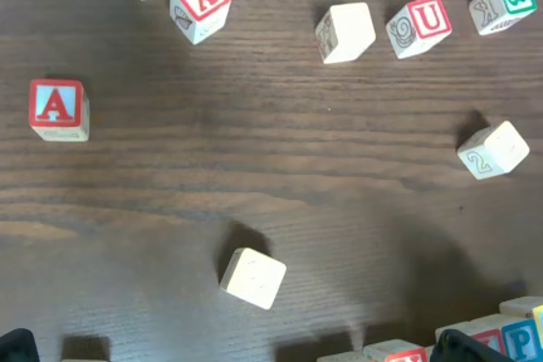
For a two-finger grasp, how wide is the plain cube at x=345, y=32 in mm? Leave out the unit.
39
